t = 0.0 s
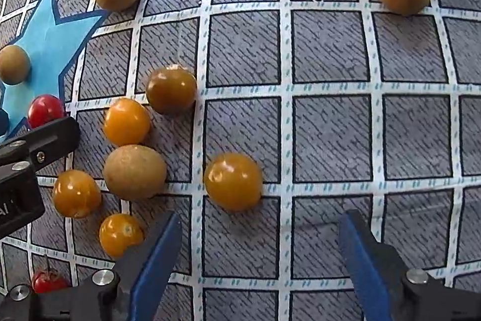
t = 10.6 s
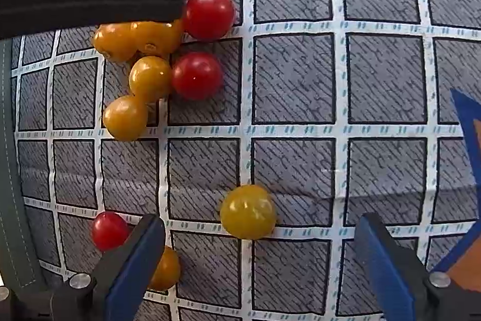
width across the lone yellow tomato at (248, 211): 22mm
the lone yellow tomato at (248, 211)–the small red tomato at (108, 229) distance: 71mm
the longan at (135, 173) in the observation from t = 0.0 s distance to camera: 119mm
